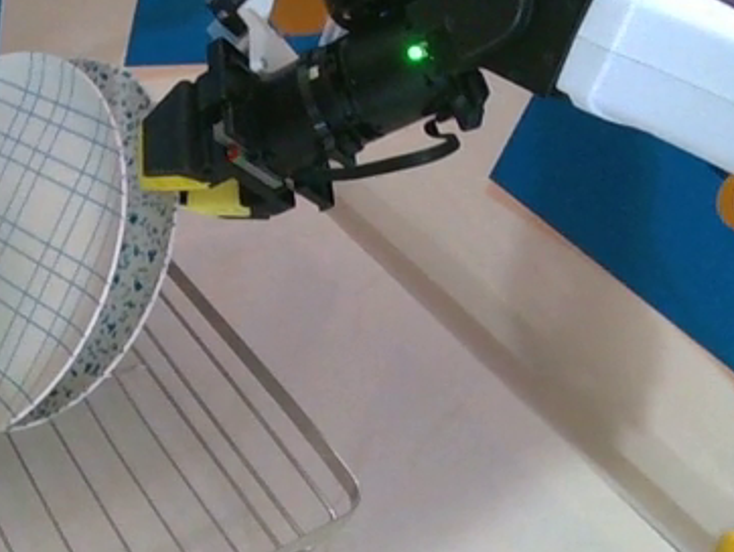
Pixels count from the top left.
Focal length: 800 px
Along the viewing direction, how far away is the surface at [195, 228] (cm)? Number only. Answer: 80.0
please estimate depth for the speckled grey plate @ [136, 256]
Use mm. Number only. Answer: 440
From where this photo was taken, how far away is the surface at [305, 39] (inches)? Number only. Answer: 34.8
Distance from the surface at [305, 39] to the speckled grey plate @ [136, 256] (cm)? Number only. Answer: 51.4
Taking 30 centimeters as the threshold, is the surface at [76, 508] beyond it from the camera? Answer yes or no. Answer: Yes.
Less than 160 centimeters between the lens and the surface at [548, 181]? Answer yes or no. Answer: Yes.
